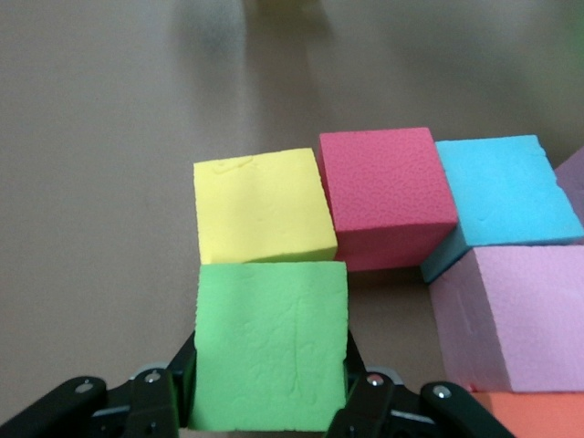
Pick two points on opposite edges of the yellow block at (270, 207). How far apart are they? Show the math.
True size: about 6.2 cm
Edge pixels: (196, 213), (327, 203)
Size in pixels = sqrt((327 - 196)^2 + (213 - 203)^2) = 131 px
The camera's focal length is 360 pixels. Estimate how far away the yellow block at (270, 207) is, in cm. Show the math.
Distance = focal length * true size / size in pixels = 360 * 6.2 / 131 = 17.0 cm
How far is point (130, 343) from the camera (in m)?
0.197
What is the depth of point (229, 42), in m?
0.310
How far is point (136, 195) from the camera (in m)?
0.240
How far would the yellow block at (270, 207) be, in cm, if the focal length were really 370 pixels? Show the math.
Distance = focal length * true size / size in pixels = 370 * 6.2 / 131 = 17.5 cm
